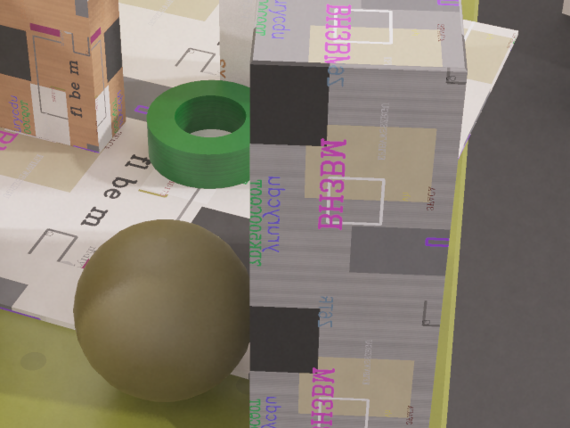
The ball @ [163, 310]: more than 130 centimeters from the lens or not? Write 1 for yes and 0 for no. 0
Who's closer to the camera, pixel [34, 275] or pixel [330, 195]? pixel [330, 195]
Give me the direct distance from the ball @ [163, 310] to pixel [34, 275]. In cm, please. Leave out the unit. 11.4
I'm trying to figure out if pixel [332, 106] or pixel [294, 369] is closer to the camera. Which? pixel [332, 106]
